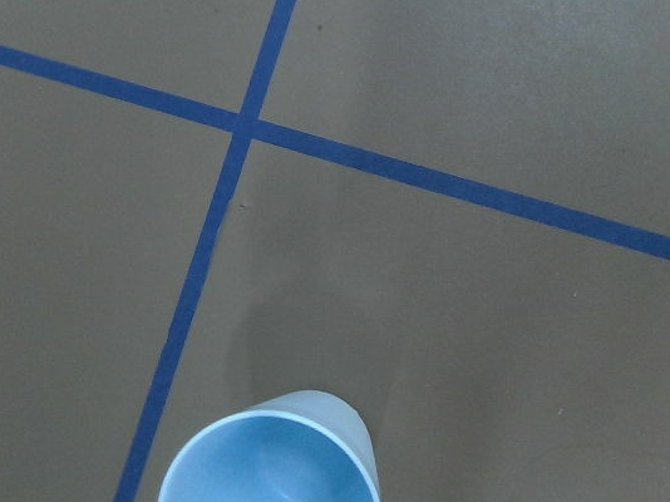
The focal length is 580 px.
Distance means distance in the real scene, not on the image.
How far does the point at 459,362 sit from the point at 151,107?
0.196 meters

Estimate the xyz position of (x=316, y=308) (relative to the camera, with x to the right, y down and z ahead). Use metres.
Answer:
(-0.009, 0.027, 0.279)

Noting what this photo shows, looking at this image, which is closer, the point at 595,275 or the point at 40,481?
the point at 595,275

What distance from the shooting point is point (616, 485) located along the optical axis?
258 mm

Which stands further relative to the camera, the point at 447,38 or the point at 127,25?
the point at 127,25

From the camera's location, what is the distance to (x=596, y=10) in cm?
26.2

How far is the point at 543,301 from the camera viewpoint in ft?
0.865

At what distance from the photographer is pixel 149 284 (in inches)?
11.44

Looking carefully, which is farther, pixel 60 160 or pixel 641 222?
pixel 60 160

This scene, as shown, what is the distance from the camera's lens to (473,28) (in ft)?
0.885

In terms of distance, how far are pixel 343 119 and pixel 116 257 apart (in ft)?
0.436

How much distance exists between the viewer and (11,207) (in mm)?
301

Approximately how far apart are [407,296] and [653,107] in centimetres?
14.1

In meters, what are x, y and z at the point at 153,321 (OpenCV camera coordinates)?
(-0.090, 0.035, 0.290)

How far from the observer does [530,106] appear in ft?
0.872

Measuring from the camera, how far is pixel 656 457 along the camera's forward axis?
256 millimetres

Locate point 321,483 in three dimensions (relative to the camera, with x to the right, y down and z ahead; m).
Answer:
(-0.006, 0.108, 0.271)

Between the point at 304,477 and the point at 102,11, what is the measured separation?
253mm

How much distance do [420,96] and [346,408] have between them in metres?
0.149

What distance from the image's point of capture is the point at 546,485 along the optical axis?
0.862 feet

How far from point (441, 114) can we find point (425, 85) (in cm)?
1.6
